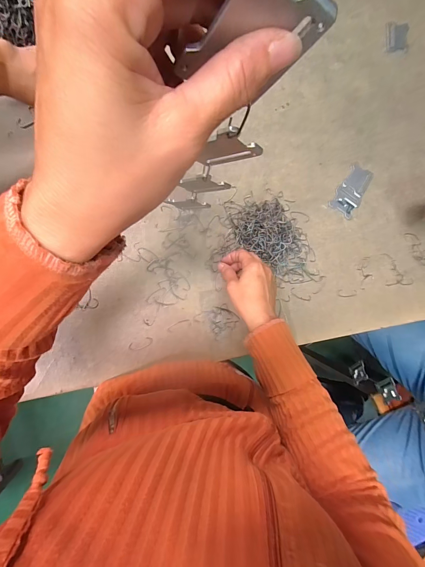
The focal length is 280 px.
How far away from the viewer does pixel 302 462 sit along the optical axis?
31.4 cm

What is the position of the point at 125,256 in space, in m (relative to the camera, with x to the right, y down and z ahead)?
(-0.136, -0.042, 0.444)

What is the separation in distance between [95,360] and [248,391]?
24.1 cm

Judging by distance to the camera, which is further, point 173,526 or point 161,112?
point 173,526

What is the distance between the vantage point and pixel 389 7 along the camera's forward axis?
1.653ft

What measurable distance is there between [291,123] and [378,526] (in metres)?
0.542

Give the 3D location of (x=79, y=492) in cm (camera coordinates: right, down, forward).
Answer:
(-7.5, 11.7, 16.0)

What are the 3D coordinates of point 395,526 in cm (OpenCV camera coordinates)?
(16.1, 21.4, 25.1)

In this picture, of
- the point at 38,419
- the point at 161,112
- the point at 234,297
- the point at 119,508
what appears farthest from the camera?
the point at 38,419

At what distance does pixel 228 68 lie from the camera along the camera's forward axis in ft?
0.330

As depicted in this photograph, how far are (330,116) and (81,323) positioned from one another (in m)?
0.538

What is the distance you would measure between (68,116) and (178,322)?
397mm

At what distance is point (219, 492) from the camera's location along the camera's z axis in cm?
18.8

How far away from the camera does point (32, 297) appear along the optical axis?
0.132 meters

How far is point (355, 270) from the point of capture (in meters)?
0.517

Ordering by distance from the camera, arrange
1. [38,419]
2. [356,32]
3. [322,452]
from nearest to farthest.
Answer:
1. [322,452]
2. [356,32]
3. [38,419]

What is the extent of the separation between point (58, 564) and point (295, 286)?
0.444 metres

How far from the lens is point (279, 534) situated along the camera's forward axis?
0.534 feet

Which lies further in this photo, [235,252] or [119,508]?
[235,252]

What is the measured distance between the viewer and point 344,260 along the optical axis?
51.0 cm

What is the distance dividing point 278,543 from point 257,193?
440mm

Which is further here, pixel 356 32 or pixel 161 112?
pixel 356 32

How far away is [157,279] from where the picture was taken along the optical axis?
0.459m
